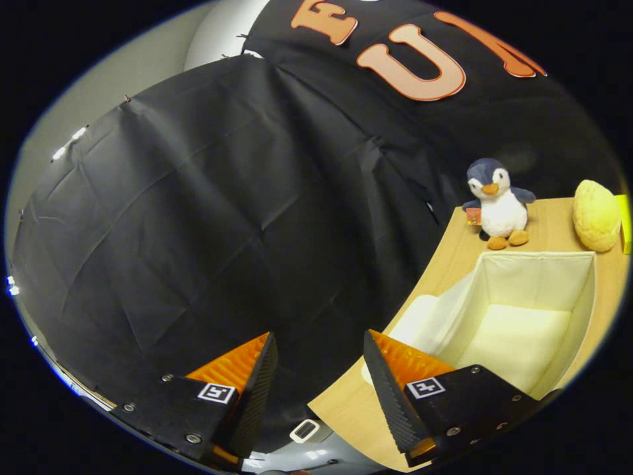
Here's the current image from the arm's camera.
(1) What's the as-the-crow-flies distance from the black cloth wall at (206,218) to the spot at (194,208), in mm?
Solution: roughly 60 mm
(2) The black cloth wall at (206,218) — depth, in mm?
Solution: roughly 658 mm
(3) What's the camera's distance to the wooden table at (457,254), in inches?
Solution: roughly 20 in
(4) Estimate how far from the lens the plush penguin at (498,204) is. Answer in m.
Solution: roughly 0.35 m
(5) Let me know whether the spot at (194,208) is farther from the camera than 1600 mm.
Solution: no
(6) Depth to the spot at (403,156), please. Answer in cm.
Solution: roughly 80 cm
